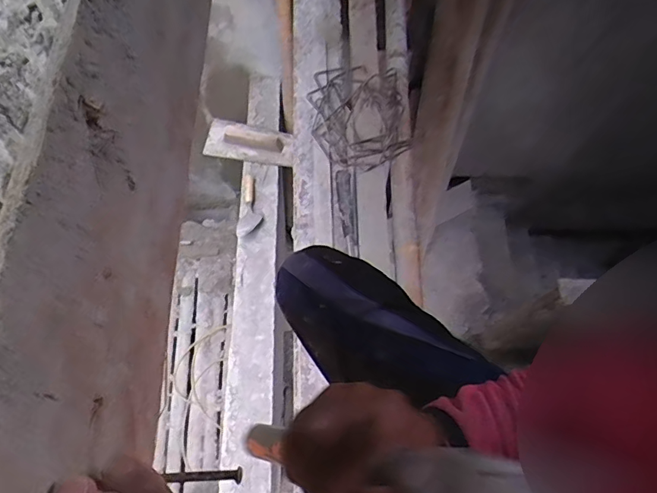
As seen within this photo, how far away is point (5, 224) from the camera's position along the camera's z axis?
137mm

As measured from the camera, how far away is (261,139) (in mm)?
1678

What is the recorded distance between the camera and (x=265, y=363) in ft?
4.704

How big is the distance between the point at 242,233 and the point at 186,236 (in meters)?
0.897

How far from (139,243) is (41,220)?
0.097 meters

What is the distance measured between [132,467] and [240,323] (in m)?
1.332

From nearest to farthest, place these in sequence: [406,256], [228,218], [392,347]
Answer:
1. [392,347]
2. [406,256]
3. [228,218]

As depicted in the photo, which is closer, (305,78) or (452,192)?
(305,78)

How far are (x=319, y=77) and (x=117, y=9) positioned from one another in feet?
3.383

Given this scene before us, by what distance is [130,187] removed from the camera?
232 mm

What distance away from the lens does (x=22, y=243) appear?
0.459 ft

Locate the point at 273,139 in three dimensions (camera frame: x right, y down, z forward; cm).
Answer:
(-19.8, -38.4, 167.5)

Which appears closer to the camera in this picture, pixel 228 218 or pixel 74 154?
pixel 74 154

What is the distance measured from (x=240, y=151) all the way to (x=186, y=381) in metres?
1.085

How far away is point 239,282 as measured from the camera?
5.108 ft

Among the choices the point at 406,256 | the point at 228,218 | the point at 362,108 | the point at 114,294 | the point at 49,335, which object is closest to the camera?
the point at 49,335

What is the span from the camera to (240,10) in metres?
1.547

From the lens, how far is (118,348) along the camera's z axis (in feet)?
0.723

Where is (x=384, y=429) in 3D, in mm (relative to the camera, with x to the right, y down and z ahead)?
(27, 88, 223)

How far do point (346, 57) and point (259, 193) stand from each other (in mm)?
620

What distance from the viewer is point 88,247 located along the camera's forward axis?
183 mm

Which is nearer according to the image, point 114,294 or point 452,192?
point 114,294

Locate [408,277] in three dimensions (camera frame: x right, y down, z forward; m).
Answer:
(0.179, 0.070, 1.044)
